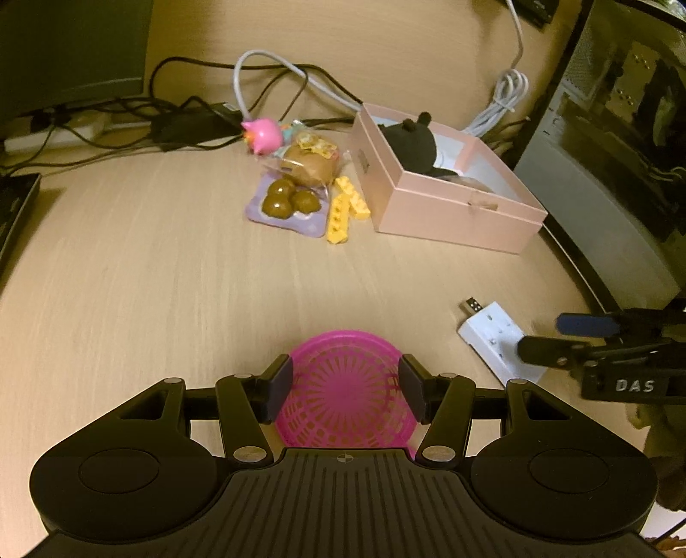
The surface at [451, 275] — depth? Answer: 30.9 cm.
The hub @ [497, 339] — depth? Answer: 24.3 cm.
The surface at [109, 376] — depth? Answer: 16.1 cm.
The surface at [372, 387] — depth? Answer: 13.7 cm.
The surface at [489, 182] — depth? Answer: 43.9 cm.
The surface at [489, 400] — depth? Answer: 8.5 cm.
